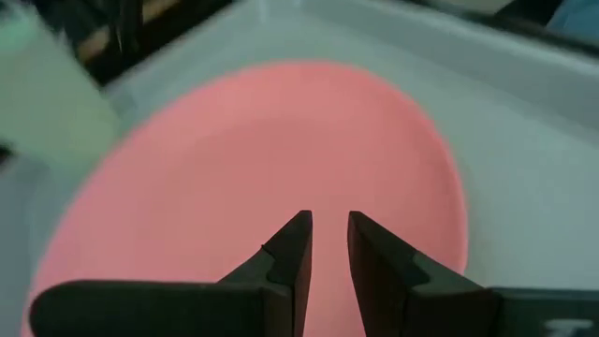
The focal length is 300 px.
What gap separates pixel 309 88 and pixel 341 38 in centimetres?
8.5

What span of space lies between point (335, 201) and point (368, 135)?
49 mm

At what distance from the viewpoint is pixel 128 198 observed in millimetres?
220

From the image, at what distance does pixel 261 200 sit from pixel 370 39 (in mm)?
171

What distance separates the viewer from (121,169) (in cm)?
23.3

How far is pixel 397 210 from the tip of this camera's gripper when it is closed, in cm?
6.8

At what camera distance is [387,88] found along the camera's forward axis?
193mm

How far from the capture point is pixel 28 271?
8.89 inches

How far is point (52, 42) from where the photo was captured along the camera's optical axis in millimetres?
195

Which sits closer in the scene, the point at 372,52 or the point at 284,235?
the point at 284,235

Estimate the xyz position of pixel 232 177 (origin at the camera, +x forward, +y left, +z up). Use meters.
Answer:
(0.217, 0.050, -0.004)

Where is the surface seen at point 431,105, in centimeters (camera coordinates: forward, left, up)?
(20.6, -8.8, 4.5)

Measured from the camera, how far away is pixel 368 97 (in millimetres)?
201

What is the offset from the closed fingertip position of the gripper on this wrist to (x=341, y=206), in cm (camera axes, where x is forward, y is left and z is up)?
(6.8, -1.3, -0.1)

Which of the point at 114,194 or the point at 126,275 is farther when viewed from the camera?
the point at 114,194

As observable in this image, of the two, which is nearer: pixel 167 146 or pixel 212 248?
pixel 212 248

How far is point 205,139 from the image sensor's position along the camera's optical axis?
244mm

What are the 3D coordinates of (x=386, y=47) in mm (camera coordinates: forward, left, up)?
(250, -69, 103)

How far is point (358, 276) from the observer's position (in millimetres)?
87

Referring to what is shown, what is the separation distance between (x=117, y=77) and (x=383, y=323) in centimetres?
38.0

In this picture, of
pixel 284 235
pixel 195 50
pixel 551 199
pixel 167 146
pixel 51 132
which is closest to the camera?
pixel 284 235

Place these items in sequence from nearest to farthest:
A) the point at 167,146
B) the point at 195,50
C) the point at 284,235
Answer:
1. the point at 284,235
2. the point at 167,146
3. the point at 195,50

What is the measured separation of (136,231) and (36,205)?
5.52 inches

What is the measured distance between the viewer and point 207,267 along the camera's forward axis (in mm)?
181

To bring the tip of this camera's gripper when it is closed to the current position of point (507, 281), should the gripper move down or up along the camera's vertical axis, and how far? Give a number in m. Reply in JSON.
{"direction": "down", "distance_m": 0.030}

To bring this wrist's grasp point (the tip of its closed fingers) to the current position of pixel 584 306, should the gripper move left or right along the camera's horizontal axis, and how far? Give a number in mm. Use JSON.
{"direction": "right", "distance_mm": 22}

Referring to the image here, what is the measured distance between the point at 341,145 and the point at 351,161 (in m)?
0.015
